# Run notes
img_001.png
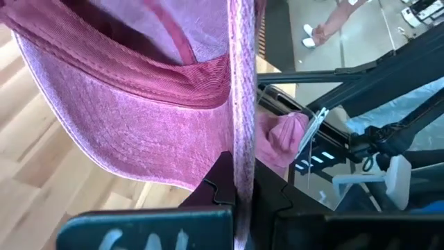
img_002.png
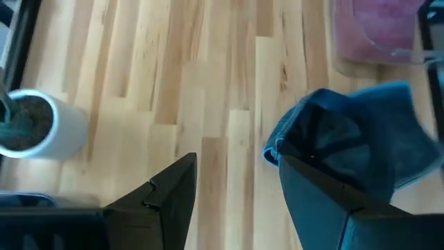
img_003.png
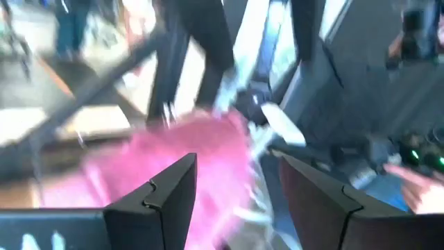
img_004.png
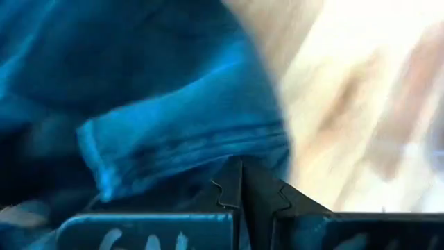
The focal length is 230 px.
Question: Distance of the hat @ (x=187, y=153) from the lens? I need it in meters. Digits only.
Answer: 0.115

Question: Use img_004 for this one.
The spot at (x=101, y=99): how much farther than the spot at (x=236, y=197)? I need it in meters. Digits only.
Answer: 0.040

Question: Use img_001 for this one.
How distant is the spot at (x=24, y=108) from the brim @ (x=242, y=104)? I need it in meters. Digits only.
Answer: 0.426

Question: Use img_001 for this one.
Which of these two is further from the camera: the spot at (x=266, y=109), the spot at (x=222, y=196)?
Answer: spot at (x=266, y=109)

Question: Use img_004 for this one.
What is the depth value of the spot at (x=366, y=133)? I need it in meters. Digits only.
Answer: 0.163

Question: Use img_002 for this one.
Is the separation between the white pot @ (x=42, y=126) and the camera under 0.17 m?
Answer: no

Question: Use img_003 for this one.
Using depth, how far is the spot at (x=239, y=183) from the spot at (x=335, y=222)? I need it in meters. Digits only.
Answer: 0.125

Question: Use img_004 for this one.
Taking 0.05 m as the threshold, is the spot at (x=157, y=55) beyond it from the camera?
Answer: yes

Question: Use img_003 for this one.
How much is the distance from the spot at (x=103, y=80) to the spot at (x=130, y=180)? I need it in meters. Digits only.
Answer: 0.214

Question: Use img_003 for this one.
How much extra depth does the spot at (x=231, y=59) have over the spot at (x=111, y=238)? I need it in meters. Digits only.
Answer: 0.115

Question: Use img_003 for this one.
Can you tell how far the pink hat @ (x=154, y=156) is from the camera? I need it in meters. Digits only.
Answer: 0.167

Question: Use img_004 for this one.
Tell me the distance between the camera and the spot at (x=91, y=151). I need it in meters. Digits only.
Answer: 0.100

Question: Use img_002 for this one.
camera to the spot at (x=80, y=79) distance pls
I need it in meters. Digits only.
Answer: 0.388

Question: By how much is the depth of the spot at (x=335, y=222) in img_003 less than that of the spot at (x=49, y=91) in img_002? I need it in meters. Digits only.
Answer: 0.317

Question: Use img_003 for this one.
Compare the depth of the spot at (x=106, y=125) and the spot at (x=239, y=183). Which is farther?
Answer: spot at (x=106, y=125)

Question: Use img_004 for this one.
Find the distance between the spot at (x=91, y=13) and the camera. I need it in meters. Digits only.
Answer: 0.100

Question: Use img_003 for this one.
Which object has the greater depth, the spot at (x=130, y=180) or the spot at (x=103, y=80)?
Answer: spot at (x=103, y=80)

